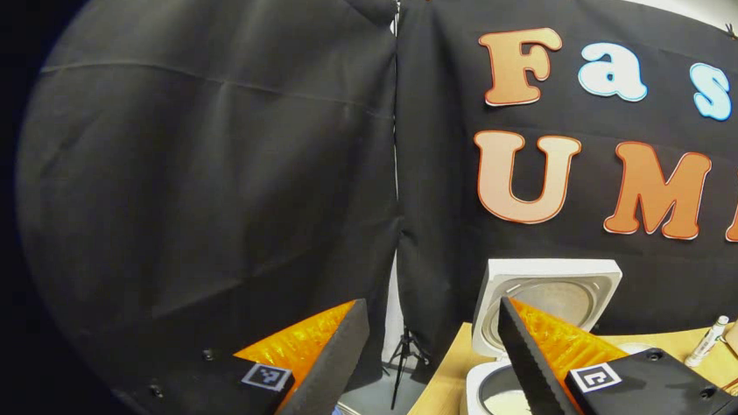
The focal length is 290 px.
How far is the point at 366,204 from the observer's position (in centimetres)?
90.9

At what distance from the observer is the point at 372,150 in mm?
897

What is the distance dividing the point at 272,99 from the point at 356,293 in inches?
27.51

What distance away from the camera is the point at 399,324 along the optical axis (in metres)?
1.212

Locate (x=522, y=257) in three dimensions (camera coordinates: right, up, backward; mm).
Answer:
(497, -200, -813)

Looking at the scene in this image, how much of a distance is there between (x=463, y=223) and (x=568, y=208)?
38.3cm

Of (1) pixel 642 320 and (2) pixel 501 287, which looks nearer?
(2) pixel 501 287

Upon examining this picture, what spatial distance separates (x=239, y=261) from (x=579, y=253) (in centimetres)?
92.2

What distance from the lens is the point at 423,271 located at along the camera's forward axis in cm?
105.9

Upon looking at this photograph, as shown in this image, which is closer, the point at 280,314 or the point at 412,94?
the point at 280,314

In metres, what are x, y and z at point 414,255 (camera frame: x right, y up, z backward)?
(0.170, -0.211, -1.057)

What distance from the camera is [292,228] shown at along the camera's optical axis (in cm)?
63.2

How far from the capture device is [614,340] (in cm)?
53.1

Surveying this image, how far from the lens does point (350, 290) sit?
87.2 cm

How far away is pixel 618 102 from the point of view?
0.528m

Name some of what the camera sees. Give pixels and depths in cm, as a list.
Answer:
- tripod [403,350]: 123.1 cm

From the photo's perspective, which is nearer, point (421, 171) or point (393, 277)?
point (421, 171)

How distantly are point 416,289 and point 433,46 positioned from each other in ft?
3.569
